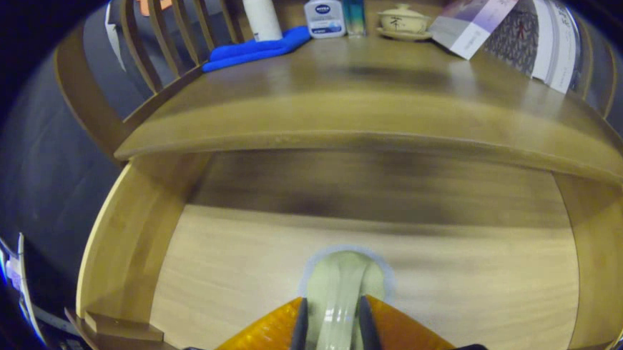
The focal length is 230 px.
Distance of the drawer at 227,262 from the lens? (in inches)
About 8.0 in
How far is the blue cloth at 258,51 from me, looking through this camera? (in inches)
About 10.6 in
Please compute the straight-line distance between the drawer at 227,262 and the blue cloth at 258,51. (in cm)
About 30.4 cm
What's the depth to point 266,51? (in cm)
About 26.6 cm
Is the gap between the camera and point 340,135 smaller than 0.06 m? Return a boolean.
False
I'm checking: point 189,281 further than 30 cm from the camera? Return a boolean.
False
